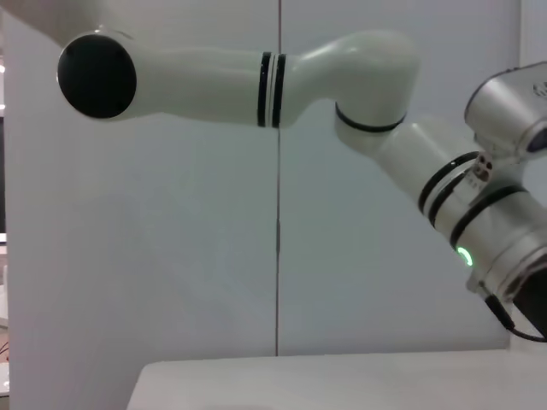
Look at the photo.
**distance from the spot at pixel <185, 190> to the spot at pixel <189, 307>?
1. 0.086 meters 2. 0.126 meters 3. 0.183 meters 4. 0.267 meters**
3

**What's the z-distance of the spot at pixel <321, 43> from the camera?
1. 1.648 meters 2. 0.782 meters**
2

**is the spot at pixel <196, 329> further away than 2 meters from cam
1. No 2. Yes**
1

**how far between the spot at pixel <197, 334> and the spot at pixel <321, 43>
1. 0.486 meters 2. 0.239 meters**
1

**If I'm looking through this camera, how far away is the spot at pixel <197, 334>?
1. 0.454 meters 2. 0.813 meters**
2

